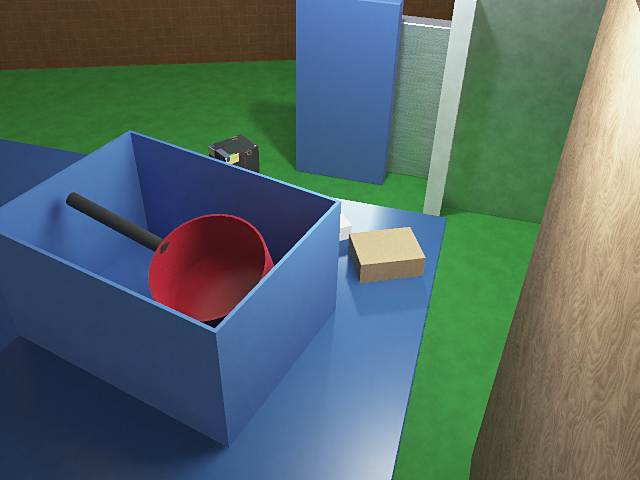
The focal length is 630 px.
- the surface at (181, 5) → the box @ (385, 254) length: 2.88 m
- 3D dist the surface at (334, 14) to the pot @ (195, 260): 1.63 m
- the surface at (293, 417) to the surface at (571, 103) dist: 1.78 m
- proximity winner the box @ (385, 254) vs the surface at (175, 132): The box @ (385, 254)
